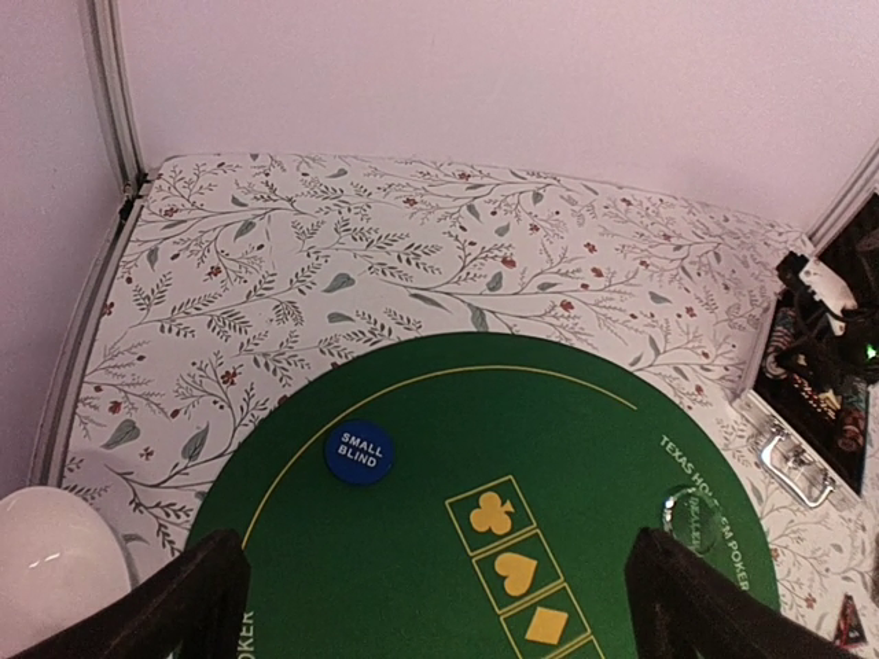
- Would the blue chip be narrow enough for fingers opened to 8 cm? (Y/N)
- Y.
- To bring the white bowl seen at (62,559) to the blue chip, should the robot move it toward the left or the right side of the image?
- Right.
- To place the blue chip at the white bowl seen at (62,559), would a person move it down or up in the picture?
- Down.
